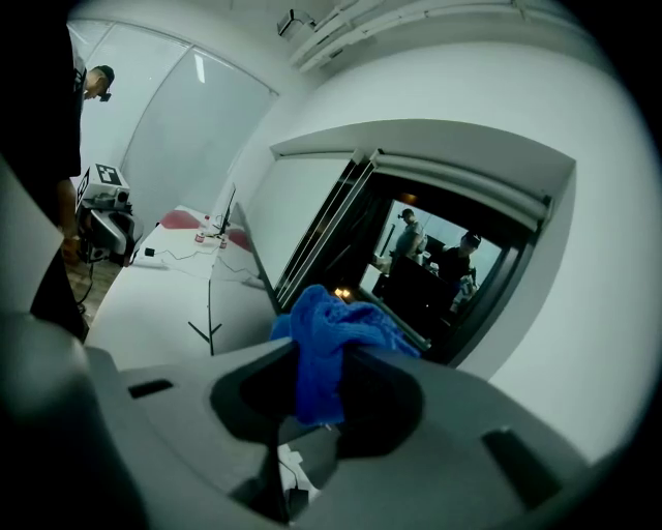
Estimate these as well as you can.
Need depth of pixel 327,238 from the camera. approx. 75.9 cm
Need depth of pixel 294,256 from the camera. approx. 87.2 cm
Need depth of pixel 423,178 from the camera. approx. 49.8 cm
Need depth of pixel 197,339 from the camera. approx. 43.0 cm
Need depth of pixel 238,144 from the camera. approx. 132.2 cm
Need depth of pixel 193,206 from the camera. approx. 137.1 cm
